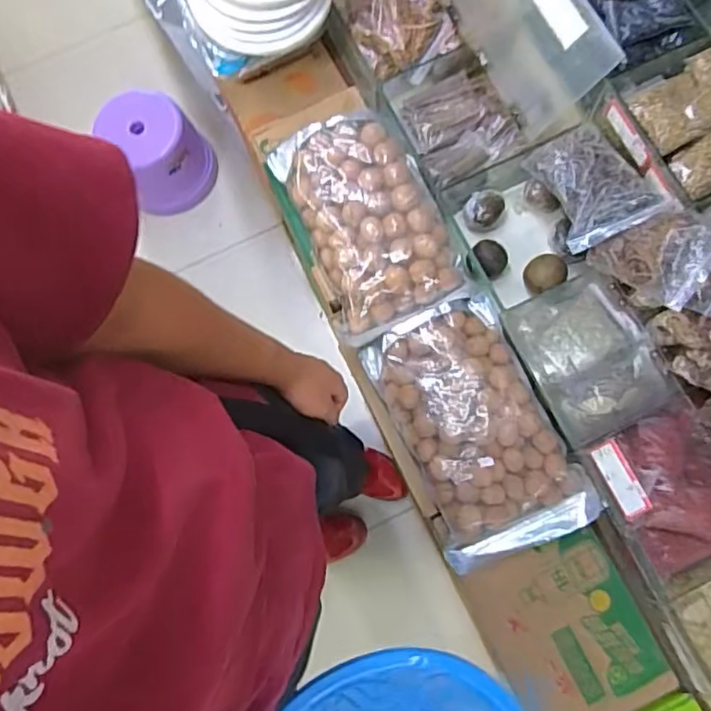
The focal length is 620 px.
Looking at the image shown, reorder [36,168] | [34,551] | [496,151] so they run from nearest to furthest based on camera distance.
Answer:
[34,551] < [36,168] < [496,151]

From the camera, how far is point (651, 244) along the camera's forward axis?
73.1 centimetres

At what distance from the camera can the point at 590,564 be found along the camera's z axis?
79.6cm

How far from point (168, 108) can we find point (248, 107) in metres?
0.523

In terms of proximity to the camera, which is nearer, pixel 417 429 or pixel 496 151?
pixel 417 429

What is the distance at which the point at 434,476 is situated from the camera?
2.640 ft

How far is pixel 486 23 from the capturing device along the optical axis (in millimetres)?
937

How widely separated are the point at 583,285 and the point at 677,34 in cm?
37.1

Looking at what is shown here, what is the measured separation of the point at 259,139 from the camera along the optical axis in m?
0.955

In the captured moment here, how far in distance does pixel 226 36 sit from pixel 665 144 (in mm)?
638

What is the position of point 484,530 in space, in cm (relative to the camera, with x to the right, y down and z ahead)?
(16.3, 21.9, 78.1)

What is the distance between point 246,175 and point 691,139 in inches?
44.37

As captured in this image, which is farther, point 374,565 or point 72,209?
point 374,565

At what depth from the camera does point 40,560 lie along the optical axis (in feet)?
0.775

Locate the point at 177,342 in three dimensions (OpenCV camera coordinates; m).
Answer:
(-0.147, -0.012, 0.521)

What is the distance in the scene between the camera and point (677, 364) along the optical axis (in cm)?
74.6

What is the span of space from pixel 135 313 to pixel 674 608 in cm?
67.4

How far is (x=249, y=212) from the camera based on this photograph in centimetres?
160.6

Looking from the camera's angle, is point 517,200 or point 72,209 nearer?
point 72,209

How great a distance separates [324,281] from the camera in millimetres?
887

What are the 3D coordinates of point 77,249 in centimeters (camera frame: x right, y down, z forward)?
(-15.6, -6.0, 35.6)

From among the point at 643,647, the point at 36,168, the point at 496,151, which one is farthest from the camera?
the point at 496,151

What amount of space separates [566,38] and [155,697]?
83.8 cm
